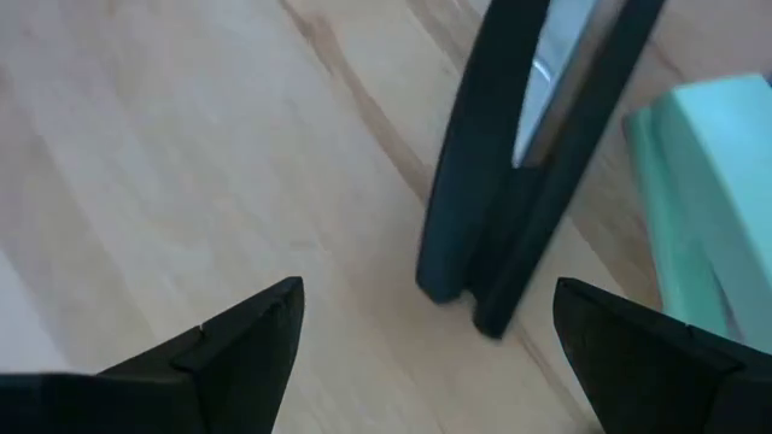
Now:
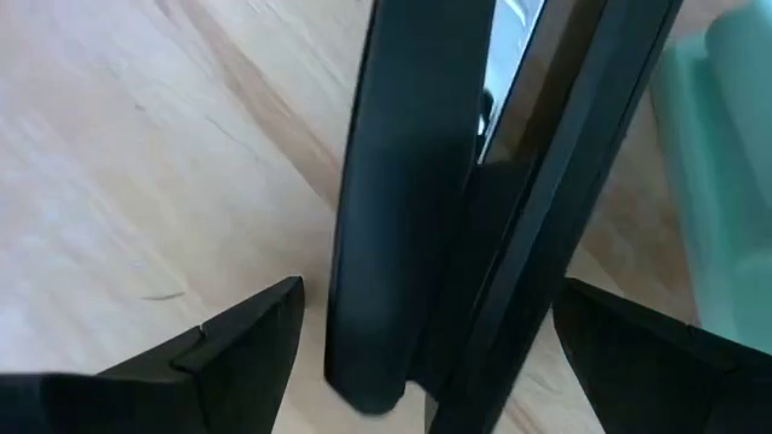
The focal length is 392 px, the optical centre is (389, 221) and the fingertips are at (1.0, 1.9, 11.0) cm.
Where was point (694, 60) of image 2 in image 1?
[647, 121]
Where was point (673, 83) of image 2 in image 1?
[639, 136]
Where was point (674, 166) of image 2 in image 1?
[640, 186]
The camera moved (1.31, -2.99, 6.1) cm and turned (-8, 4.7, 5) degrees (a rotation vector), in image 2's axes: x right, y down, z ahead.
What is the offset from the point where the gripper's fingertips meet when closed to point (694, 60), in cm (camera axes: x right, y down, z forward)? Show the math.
Same point in image 1: (647, 121)
Lens distortion: small
Corrected for the turn = (647, 121) rotated by (8, -4.7, -5) degrees = (603, 46)
Disparity in x = 603 - 694 = -91 px
Pixels from centre = 603 - 389 = 214 px
Depth = (focal length * move right - pixels from centre * move ahead) / disparity = (392 * 1.31 - 214 * 6.1) / (-91) = (513.52 - 1305.4) / (-91) = -791.88 / (-91) = 8.7 cm
Right of the camera = (x - centre x) * depth / focal length = (694 - 389) * 8.7 / 392 = 6.8 cm
Down from the camera = (y - centre y) * depth / focal length = (60 - 221) * 8.7 / 392 = -3.6 cm
From the fingertips = (right, down, depth) - fingertips = (6.8, -3.6, 8.7) - (1.0, 1.9, 11.0) = (5.8, -5.5, -2.3) cm
Between the fingers? no
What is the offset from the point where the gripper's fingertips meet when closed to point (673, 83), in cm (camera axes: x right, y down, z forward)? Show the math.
Same point in image 1: (639, 136)
Lens distortion: small
Corrected for the turn = (639, 136) rotated by (8, -4.7, -5) degrees = (595, 62)
Disparity in x = 595 - 673 = -78 px
Pixels from centre = 595 - 389 = 206 px
Depth = (focal length * move right - pixels from centre * move ahead) / disparity = (392 * 1.31 - 206 * 6.1) / (-78) = (513.52 - 1256.6) / (-78) = -743.08 / (-78) = 9.5 cm
Right of the camera = (x - centre x) * depth / focal length = (673 - 389) * 9.5 / 392 = 6.9 cm
Down from the camera = (y - centre y) * depth / focal length = (83 - 221) * 9.5 / 392 = -3.3 cm
From the fingertips = (right, down, depth) - fingertips = (6.9, -3.3, 9.5) - (1.0, 1.9, 11.0) = (5.9, -5.2, -1.5) cm
Between the fingers? no
